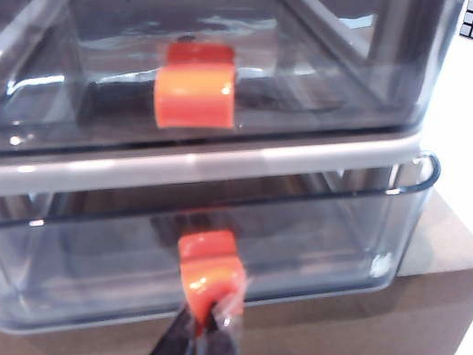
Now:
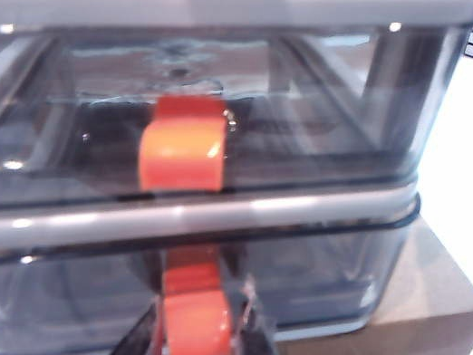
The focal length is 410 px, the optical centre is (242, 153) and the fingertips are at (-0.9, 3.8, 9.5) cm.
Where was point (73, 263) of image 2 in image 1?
[90, 224]
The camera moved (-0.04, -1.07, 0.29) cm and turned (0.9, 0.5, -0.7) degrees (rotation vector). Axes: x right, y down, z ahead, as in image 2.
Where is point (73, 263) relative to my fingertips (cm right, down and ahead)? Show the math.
Match in image 1: (90, 224)
Lens distortion: small
Corrected for the turn = (90, 224) rotated by (-0.9, -0.5, 0.7) degrees = (85, 229)
Disparity in y = 229 - 263 = -34 px
Pixels from centre = 229 - 153 = 76 px
Depth = (focal length * move down - pixels from centre * move ahead) / disparity = (410 * (-1.07) - 76 * 0.29) / (-34) = (-438.7 - 22.04) / (-34) = -460.74 / (-34) = 13.6 cm
Right of the camera = (x - centre x) * depth / focal length = (73 - 242) * 13.6 / 410 = -5.6 cm
Down from the camera = (y - centre y) * depth / focal length = (263 - 153) * 13.6 / 410 = 3.6 cm
From the fingertips = (right, down, depth) - fingertips = (-5.6, 3.6, 13.6) - (-0.9, 3.8, 9.5) = (-4.7, -0.2, 4.1) cm
Between the fingers? no
